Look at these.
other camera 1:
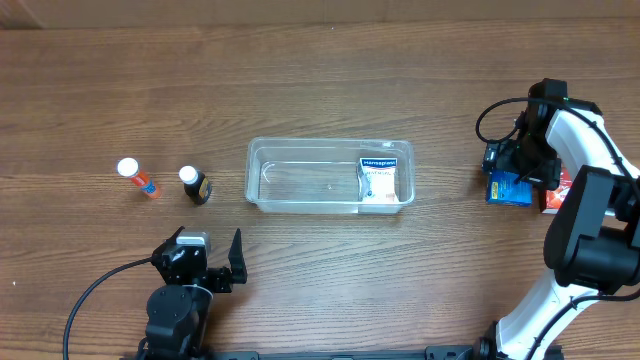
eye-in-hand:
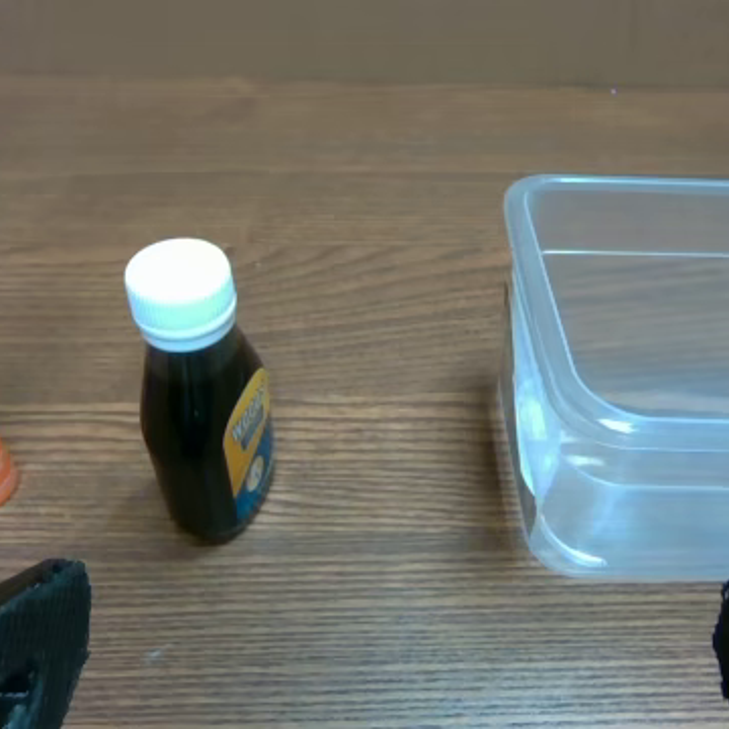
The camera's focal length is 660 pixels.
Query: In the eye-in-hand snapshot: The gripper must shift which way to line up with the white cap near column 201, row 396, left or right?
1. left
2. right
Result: 1
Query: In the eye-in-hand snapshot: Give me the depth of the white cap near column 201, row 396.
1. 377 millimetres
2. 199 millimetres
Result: 2
